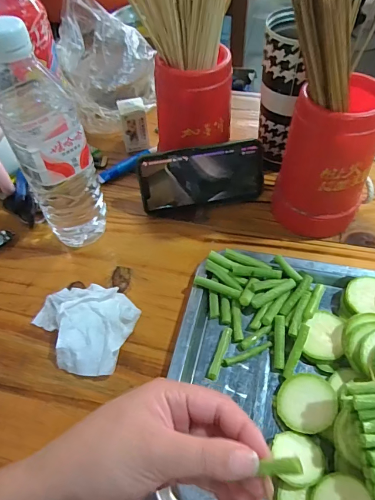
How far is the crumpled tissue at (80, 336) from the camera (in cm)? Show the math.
Edges: (31, 322), (137, 322)
Actual size parallel to the image plane ≈ 10.3 cm
Apparent size = 137 - 31 = 106 px
Focal length ≈ 370 px
Depth = focal length × actual size / apparent size = 370 × 10.3 / 106 = 36.0 cm
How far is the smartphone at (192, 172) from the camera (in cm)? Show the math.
Edges: (138, 184), (263, 167)
Actual size parallel to the image plane ≈ 14.9 cm
Apparent size = √((263 - 138)² + (184 - 167)²) = 126 px
Depth = focal length × actual size / apparent size = 370 × 14.9 / 126 = 43.8 cm
